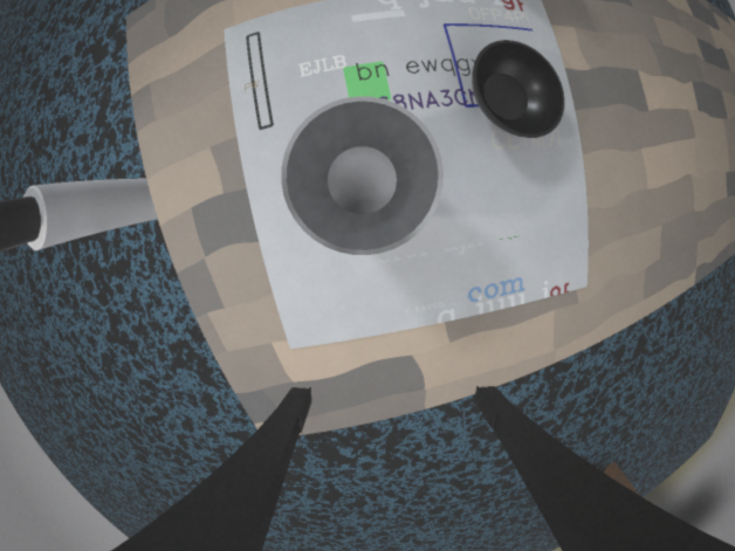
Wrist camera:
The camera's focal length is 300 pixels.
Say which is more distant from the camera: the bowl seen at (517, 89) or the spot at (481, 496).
spot at (481, 496)
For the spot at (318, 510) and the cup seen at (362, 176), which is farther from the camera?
spot at (318, 510)
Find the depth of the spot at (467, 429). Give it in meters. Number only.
1.29
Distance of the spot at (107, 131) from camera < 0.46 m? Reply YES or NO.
NO
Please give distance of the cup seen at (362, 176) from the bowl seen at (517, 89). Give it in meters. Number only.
0.17
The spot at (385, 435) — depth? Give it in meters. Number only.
1.28
